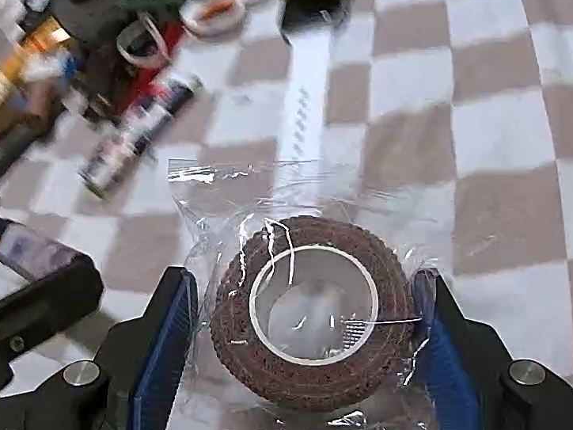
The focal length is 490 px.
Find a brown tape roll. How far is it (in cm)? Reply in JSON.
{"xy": [291, 383], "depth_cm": 9.9}
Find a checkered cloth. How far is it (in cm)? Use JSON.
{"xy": [485, 90], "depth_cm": 19.2}
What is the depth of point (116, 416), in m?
0.068
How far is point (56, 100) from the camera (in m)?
0.304
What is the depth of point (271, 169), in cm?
20.4
